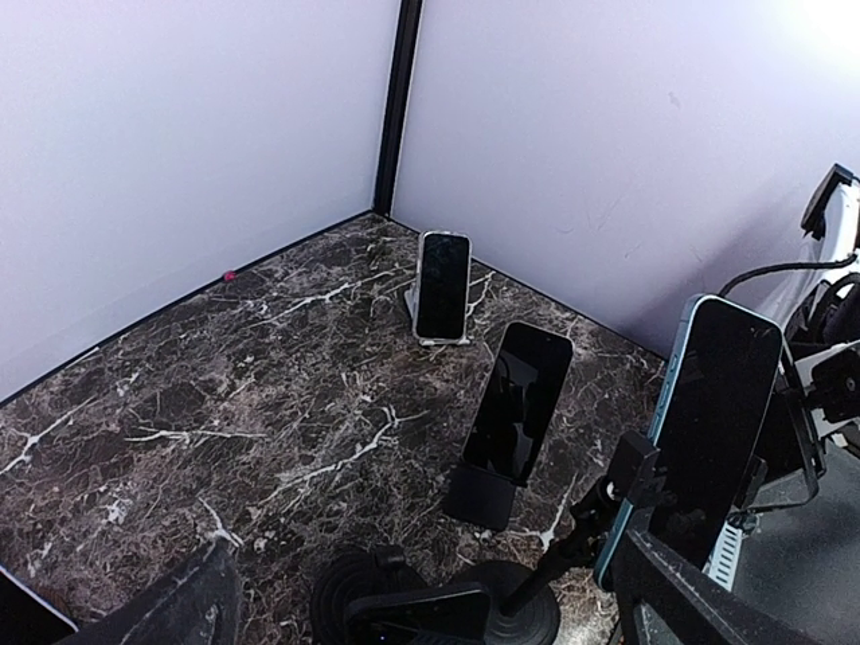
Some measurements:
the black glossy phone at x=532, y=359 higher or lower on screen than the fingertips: Higher.
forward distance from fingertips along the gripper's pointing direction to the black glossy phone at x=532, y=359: 12.3 in.
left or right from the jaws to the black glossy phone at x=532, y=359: Right.
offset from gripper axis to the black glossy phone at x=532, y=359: 4.1 in to the right, 4.6 in down.
